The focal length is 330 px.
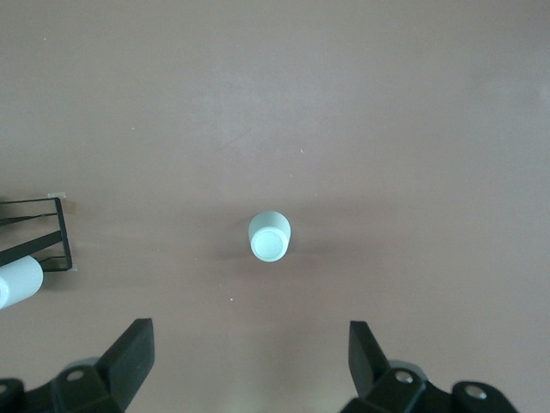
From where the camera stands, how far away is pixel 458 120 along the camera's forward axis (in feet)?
1.85

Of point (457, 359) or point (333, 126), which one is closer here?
point (333, 126)

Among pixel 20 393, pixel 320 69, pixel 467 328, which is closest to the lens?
pixel 20 393

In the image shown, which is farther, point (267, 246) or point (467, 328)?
point (467, 328)

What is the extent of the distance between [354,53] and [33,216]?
61.5 cm

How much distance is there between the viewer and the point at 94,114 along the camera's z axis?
552mm

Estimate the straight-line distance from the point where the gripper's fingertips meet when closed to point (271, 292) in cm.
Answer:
46.0

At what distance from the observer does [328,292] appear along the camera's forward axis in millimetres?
615

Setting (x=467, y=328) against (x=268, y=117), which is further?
(x=467, y=328)

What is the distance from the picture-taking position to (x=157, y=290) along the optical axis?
1.993 ft

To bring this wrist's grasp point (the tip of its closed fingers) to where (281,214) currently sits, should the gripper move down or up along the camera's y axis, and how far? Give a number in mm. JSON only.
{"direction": "up", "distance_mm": 48}

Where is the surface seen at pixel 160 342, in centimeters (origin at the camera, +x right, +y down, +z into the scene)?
(-22.1, 25.5, 62.6)

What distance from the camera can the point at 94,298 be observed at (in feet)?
1.99

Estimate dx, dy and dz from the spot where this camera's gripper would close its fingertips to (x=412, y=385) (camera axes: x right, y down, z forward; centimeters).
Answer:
(5.2, -0.6, -6.4)

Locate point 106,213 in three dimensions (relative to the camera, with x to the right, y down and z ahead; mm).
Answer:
(-299, 10, 582)

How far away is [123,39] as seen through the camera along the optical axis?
533mm

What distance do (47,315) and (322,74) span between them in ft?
2.15

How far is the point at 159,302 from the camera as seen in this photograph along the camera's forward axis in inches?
24.09

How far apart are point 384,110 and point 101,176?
0.50 m

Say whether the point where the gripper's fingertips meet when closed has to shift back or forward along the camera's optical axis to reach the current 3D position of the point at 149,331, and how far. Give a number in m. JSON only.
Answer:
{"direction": "back", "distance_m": 0.020}

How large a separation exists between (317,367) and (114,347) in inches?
23.36

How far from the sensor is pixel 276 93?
0.55 m

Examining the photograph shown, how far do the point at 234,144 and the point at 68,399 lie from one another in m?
0.50

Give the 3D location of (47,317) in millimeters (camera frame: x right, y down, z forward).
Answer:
(-427, 204, 612)

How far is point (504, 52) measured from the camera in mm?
545

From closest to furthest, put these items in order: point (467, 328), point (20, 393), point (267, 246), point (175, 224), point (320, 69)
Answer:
point (20, 393) < point (267, 246) < point (320, 69) < point (175, 224) < point (467, 328)

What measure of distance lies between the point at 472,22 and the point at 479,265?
1.371 ft
